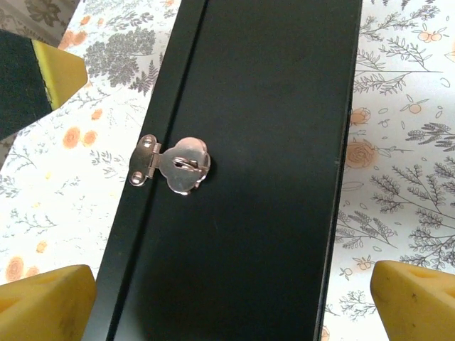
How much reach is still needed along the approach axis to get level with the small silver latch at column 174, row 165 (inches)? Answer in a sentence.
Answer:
Counting only the direction the gripper points, the small silver latch at column 174, row 165 is ahead of the jaw tips by 1.2 inches.
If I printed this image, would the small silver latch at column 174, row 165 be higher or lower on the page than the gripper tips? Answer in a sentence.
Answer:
In the image, the small silver latch at column 174, row 165 appears higher than the gripper tips.
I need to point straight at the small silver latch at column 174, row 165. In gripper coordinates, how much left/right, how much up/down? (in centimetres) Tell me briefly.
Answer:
Move the gripper 2.3 centimetres left and 2.7 centimetres up.
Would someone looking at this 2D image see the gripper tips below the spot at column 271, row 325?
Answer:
No.
